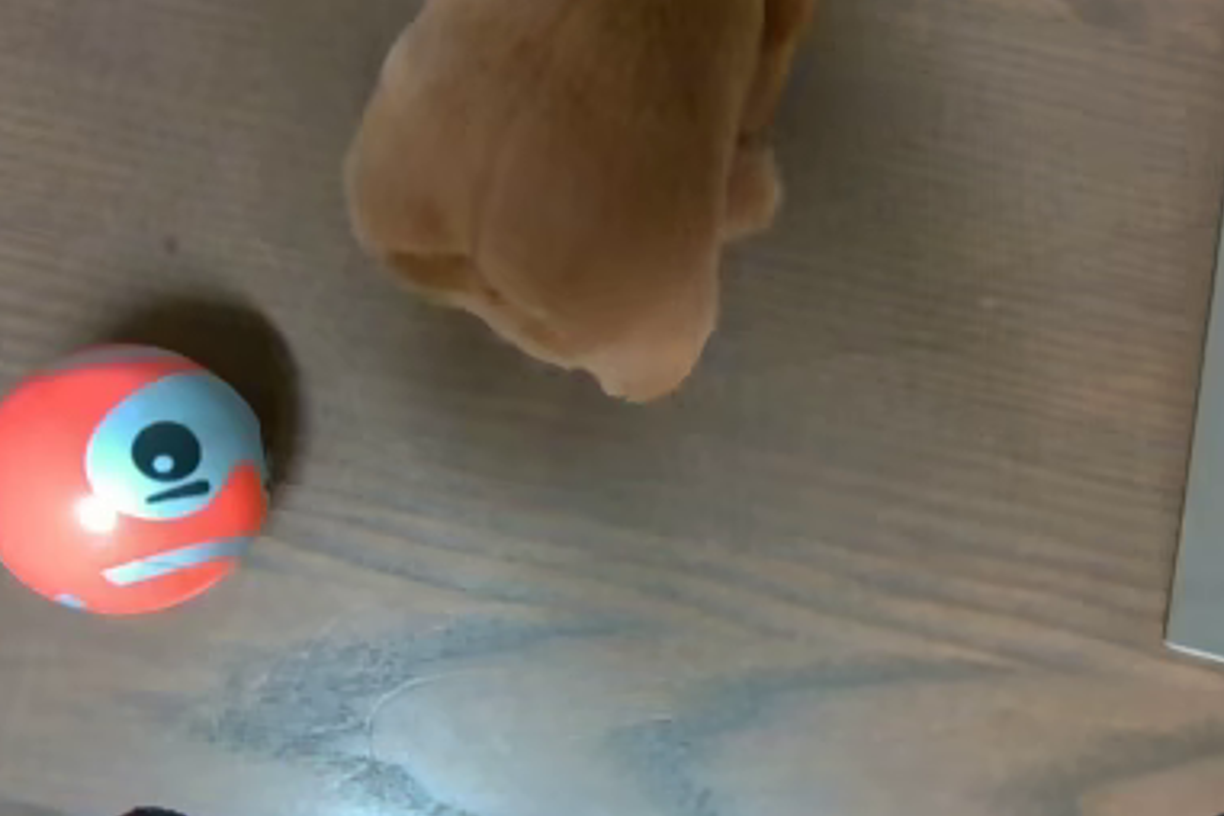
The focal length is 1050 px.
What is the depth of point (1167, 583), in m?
0.300
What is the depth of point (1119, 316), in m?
0.295
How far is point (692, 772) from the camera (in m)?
0.281
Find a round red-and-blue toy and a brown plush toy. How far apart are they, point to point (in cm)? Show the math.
Round red-and-blue toy: pixel (117, 477), depth ~ 20.7 cm
Brown plush toy: pixel (560, 165), depth ~ 20.0 cm
Gap in the image plane ~ 10.7 cm
Depth gap = 20.7 - 20.0 = 0.7 cm
Total distance = sqrt(gap in the image plane**2 + depth gap**2) = sqrt(10.7**2 + 0.7**2) = 10.7 cm
